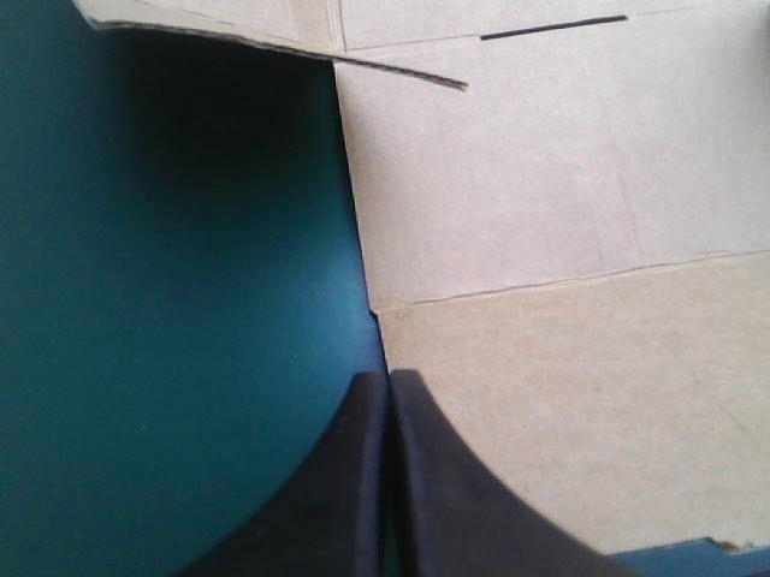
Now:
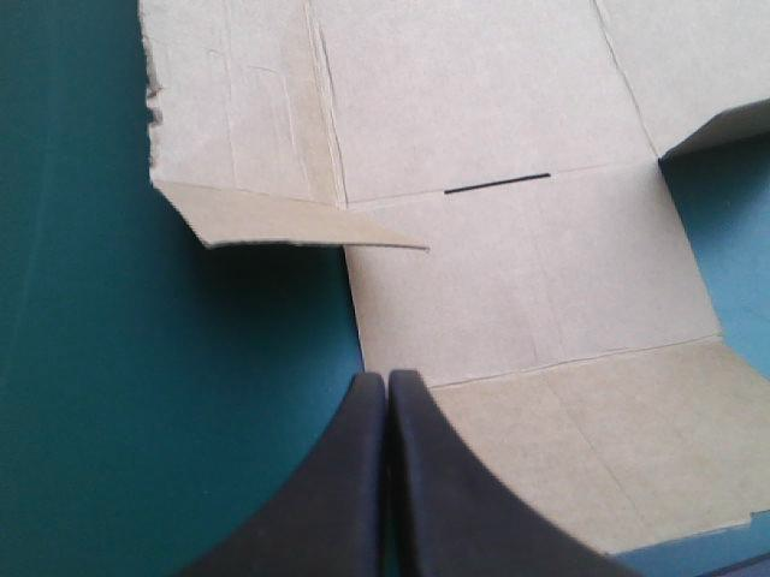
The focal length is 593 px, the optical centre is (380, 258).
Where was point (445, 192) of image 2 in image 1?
[482, 38]
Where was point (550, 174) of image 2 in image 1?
[627, 17]
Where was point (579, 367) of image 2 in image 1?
[661, 274]
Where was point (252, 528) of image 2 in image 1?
on the gripper
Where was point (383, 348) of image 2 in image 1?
[390, 243]
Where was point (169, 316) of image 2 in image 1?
[97, 193]
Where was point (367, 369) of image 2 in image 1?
[369, 270]
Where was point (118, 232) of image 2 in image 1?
[30, 79]
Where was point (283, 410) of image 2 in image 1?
[252, 322]
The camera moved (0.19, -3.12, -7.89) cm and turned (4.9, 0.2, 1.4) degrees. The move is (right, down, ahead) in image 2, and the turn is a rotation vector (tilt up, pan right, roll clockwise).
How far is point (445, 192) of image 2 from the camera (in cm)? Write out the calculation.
Same point in image 1: (482, 38)
Lens distortion: small
With the camera's turn undone = (482, 38) rotated by (-4.9, -0.2, -1.4) degrees = (472, 92)
Parallax in y = 92 - 192 = -100 px
Pixels from centre = 92 - 258 = -166 px
Depth = (focal length × move down - pixels from centre × move ahead) / parallax = (593 × (-3.12) - (-166) × (-7.89)) / (-100) = (-1850.16 - 1309.74) / (-100) = -3159.9 / (-100) = 31.6 cm
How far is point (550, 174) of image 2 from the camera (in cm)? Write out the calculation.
Same point in image 1: (627, 17)
Lens distortion: small
With the camera's turn undone = (627, 17) rotated by (-4.9, -0.2, -1.4) degrees = (612, 69)
Parallax in y = 69 - 174 = -105 px
Pixels from centre = 69 - 258 = -189 px
Depth = (focal length × move down - pixels from centre × move ahead) / parallax = (593 × (-3.12) - (-189) × (-7.89)) / (-105) = (-1850.16 - 1491.21) / (-105) = -3341.37 / (-105) = 31.8 cm
